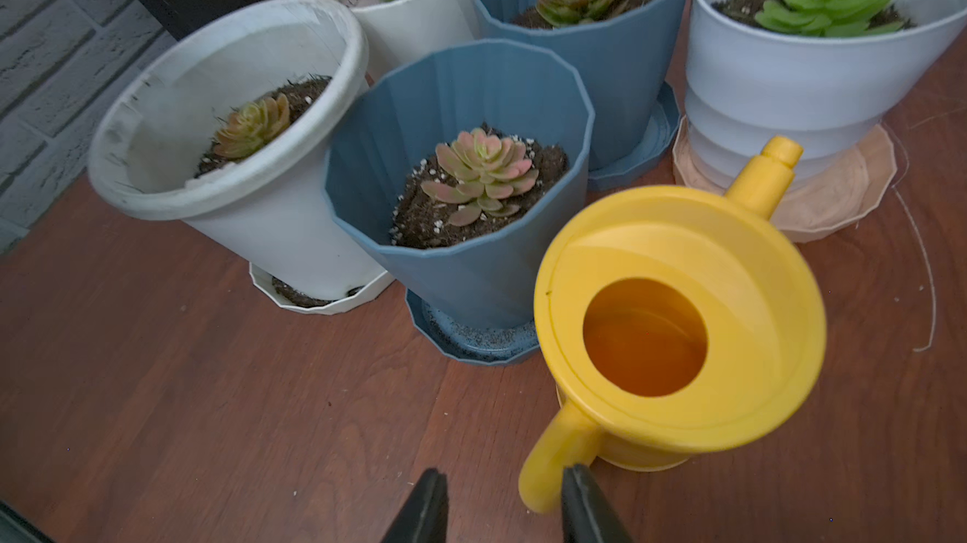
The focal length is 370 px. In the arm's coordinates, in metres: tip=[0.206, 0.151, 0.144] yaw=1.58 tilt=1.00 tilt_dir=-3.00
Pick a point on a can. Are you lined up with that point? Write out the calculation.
Can: pixel (683, 241)
Where the gripper would land, going straight down: (537, 496)
Error right in the picture ≈ 0.064 m
Error up in the picture ≈ 0.080 m
Picture right, in the arm's axes = (cos(yaw), sin(yaw)) = (cos(1.58), sin(1.58)) = (-0.009, 1.000)
Picture up, in the arm's axes = (-sin(yaw), cos(yaw)) = (-1.000, -0.009)
Move = error right × picture right + error up × picture up = 0.064 × (-0.009, 1.000) + 0.080 × (-1.000, -0.009) = (-0.081, 0.063) m
Goal = tip + move = (0.206, 0.151) + (-0.081, 0.063) = (0.125, 0.214) m
Distance to move = √((-0.081)² + 0.063²) = 0.103 m
Lined up (within 0.02 m)? 0.103 ≥ 0.02, so no
